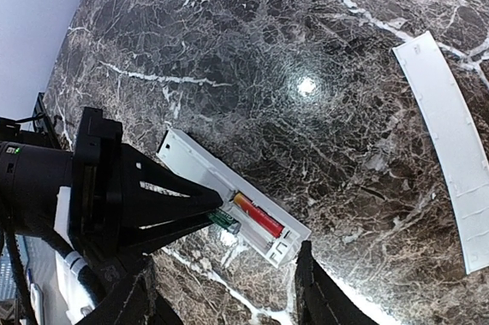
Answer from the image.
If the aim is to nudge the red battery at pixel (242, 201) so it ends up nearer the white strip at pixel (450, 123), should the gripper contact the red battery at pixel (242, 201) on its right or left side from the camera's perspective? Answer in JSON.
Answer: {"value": "left"}
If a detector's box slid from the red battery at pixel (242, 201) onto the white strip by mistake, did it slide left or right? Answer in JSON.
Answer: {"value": "right"}
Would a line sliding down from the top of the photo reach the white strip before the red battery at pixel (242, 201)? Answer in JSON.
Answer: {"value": "yes"}
